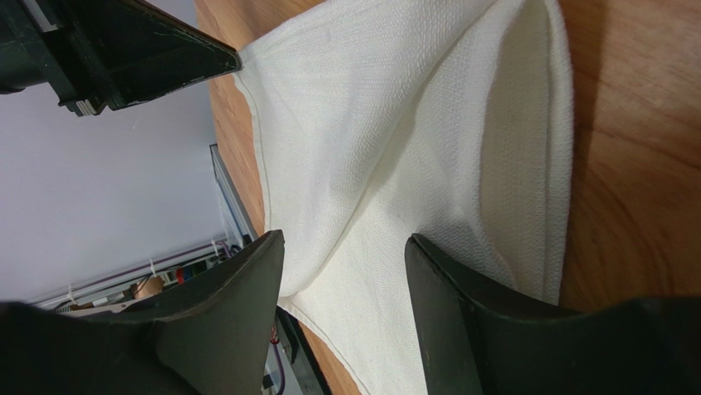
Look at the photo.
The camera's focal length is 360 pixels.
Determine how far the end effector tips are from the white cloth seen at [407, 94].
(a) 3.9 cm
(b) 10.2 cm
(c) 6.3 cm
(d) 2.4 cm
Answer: c
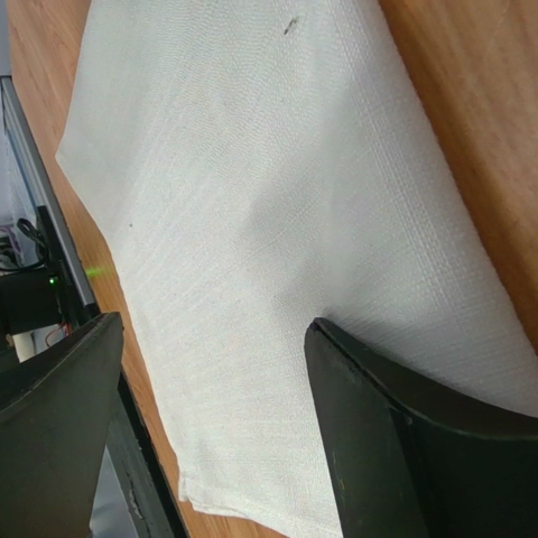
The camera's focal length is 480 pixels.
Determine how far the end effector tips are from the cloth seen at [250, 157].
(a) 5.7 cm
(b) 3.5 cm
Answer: a
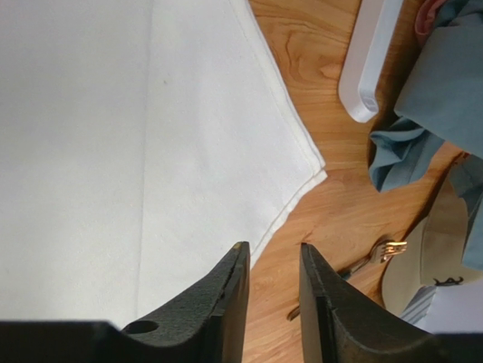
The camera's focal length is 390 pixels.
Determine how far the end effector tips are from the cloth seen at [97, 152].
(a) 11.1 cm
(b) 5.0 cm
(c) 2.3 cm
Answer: a
